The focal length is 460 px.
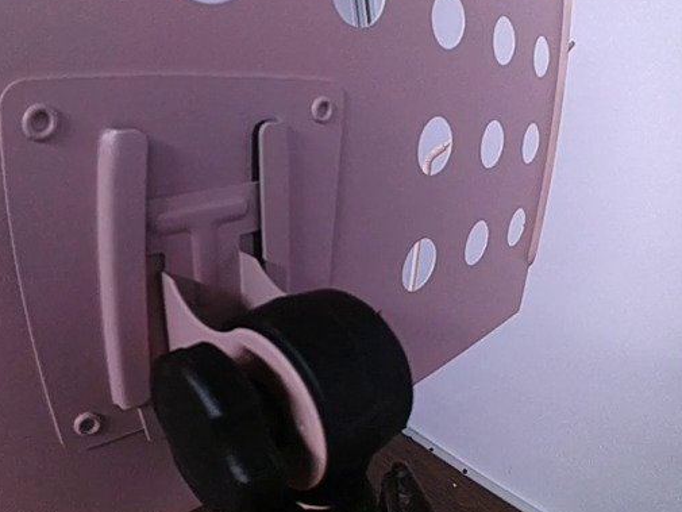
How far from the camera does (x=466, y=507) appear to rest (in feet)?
2.15

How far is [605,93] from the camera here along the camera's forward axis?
46.6 centimetres

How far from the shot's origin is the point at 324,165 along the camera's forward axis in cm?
10.9

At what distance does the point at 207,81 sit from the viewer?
82mm

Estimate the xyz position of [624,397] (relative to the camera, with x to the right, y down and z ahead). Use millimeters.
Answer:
(364, 184, 493)

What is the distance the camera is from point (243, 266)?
95mm

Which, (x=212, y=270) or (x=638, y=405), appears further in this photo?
(x=638, y=405)

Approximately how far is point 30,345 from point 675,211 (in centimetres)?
55.5

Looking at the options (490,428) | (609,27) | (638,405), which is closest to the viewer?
(609,27)

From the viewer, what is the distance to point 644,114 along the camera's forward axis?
0.43 metres

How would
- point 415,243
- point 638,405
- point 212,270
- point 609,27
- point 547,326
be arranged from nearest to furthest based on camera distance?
point 212,270 < point 415,243 < point 609,27 < point 638,405 < point 547,326

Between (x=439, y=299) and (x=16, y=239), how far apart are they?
0.481ft

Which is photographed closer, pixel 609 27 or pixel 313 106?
pixel 313 106

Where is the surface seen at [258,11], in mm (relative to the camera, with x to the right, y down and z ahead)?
(-17, -51, 85)

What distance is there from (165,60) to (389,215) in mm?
80

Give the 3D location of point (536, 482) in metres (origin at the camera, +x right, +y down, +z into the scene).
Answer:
(0.315, 0.365, 0.630)

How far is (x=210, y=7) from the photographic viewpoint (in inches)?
3.05

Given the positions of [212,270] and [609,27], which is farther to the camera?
[609,27]

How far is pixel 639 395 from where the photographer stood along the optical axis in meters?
0.47

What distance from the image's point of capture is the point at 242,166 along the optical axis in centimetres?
9.1

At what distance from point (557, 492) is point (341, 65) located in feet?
2.37

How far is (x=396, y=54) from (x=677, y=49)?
46.4 centimetres
